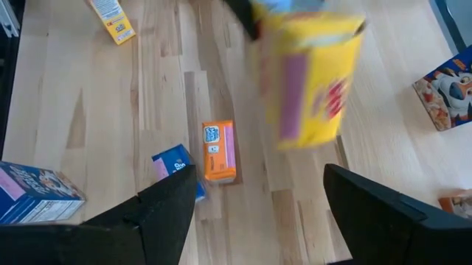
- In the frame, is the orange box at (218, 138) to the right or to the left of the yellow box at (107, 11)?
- right
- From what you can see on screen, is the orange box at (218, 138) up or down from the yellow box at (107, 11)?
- down
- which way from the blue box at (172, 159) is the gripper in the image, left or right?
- right
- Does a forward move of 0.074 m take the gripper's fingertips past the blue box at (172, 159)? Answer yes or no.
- no
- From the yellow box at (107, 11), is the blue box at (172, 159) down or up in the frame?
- down
